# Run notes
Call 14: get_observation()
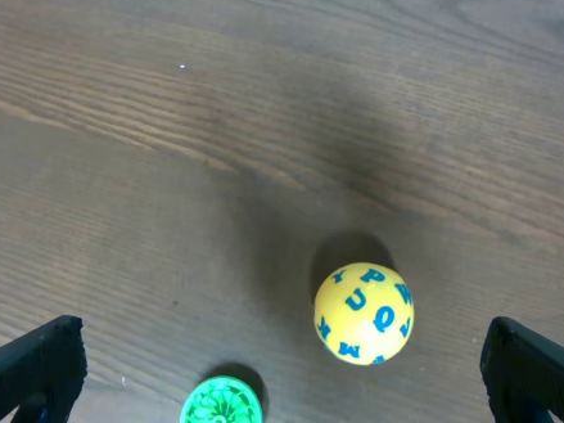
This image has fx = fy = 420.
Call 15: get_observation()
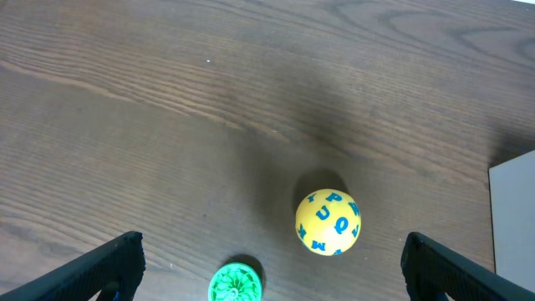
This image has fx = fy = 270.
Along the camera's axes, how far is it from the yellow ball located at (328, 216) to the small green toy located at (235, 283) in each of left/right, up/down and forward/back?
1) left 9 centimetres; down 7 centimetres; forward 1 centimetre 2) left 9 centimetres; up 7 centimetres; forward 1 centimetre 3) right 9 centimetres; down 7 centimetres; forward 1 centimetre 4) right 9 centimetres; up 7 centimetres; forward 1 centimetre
1) left 9 centimetres; down 7 centimetres; forward 1 centimetre
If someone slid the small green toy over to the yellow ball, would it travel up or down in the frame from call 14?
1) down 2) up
2) up
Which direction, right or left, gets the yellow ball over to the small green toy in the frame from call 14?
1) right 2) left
2) left
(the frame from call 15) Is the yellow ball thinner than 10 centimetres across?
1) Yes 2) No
1) Yes
